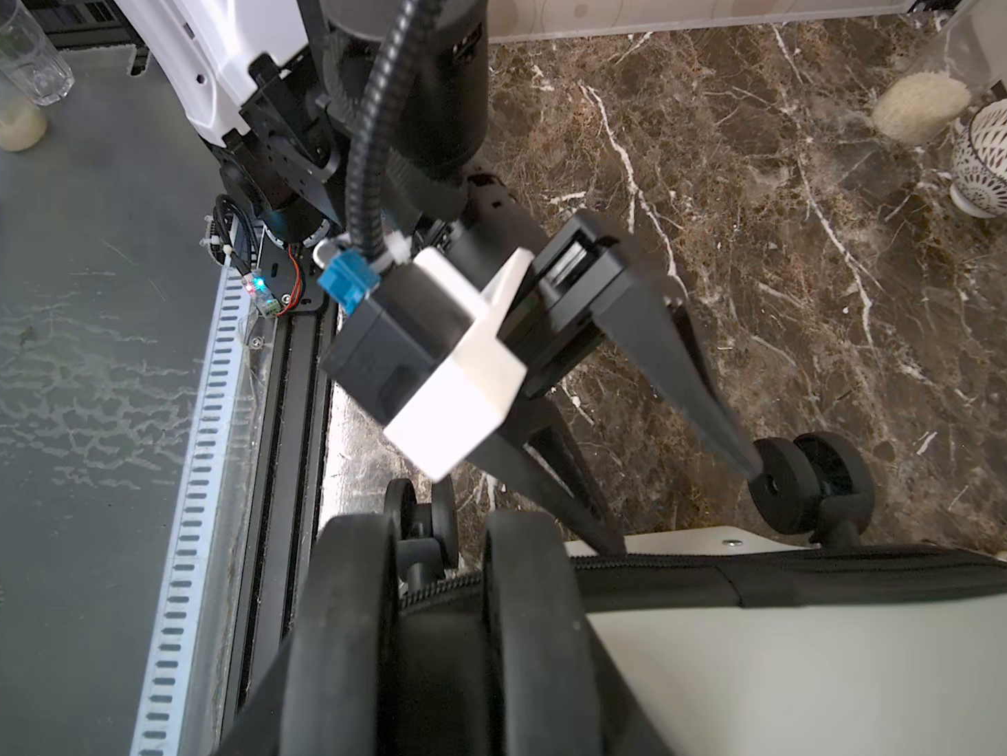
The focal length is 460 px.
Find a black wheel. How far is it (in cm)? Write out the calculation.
Position in the image: (842, 470)
Edges: (823, 488), (865, 462)
Apparent span = √((865 - 823)² + (488 - 462)²) = 49 px
Real span ≈ 2.9 cm
Distance from the camera = focal length × real span / apparent span = 460 × 2.9 / 49 = 27.2 cm
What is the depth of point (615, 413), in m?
0.412
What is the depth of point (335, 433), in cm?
42.7
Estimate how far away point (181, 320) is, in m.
0.478
